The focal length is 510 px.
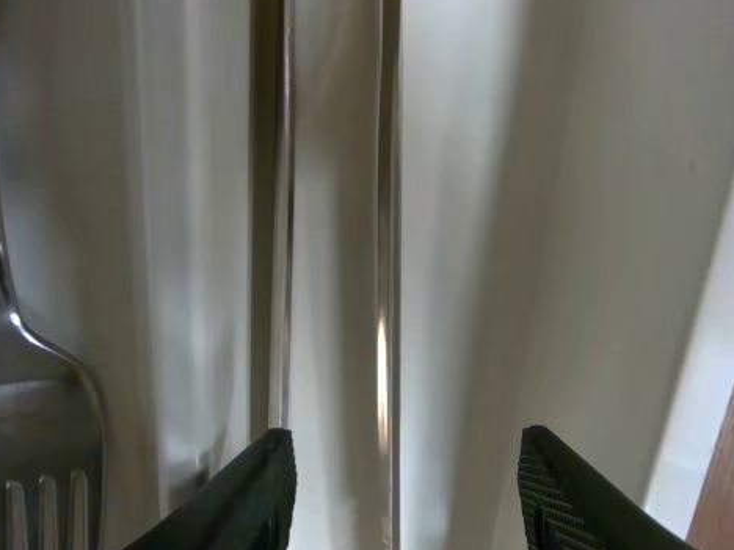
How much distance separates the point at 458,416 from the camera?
0.151 m

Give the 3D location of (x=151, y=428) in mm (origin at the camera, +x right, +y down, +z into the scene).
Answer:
(-53, 38, 131)

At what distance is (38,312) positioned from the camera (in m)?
0.118

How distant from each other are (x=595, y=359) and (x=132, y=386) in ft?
0.371

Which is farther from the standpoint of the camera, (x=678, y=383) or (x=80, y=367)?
(x=80, y=367)

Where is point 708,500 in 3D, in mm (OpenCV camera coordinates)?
(138, 91, 193)

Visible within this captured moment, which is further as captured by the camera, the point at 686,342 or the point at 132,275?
the point at 132,275

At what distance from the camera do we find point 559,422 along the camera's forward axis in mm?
136

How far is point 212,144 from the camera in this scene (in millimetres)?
115

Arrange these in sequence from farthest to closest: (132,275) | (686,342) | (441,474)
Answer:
1. (441,474)
2. (132,275)
3. (686,342)

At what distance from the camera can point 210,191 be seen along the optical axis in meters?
0.118

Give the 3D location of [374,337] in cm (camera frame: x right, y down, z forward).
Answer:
(0.2, 1.7, 13.7)

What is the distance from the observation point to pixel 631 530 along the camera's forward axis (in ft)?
0.183

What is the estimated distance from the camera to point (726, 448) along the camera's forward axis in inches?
7.33

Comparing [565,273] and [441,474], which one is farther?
[441,474]

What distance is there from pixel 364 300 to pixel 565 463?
0.231ft

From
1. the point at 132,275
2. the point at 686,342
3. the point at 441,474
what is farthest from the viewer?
the point at 441,474

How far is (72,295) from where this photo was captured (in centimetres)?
11.8

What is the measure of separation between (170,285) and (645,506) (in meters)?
0.120

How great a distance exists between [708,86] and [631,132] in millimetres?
19

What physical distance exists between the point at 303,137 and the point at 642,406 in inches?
3.86

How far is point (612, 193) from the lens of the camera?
0.378ft

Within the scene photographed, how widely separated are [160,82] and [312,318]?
63 mm
